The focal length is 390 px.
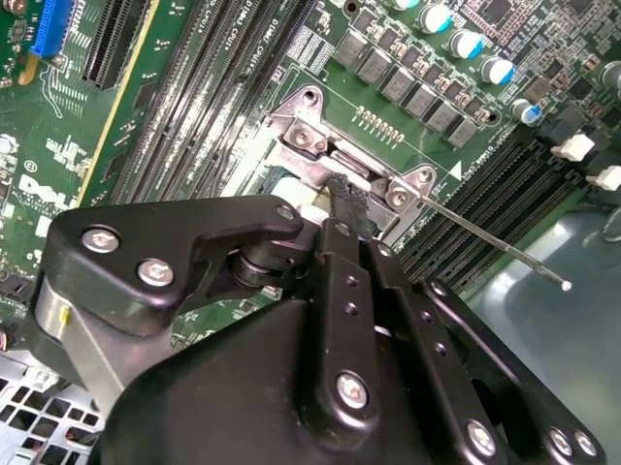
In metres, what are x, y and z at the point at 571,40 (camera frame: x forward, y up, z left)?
(0.130, 0.065, -0.090)

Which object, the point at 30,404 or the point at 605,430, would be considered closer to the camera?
the point at 605,430

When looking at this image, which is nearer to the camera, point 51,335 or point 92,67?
point 51,335

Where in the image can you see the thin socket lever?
(505, 249)

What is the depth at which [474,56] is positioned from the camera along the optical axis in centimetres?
13.2

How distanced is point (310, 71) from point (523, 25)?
0.241 feet

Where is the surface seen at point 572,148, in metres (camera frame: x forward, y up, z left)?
(0.131, 0.028, -0.091)

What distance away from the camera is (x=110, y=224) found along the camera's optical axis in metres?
0.075

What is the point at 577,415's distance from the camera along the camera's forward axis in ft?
0.416

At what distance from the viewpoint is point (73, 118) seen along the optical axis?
148 millimetres

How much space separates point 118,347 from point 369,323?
0.048m

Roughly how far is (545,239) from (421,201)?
63 millimetres

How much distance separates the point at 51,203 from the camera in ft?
0.552

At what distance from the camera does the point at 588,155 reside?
0.444ft

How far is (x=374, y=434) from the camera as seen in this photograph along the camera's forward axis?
0.065 meters

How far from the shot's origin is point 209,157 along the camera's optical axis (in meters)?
0.153

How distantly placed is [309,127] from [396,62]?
0.038 m
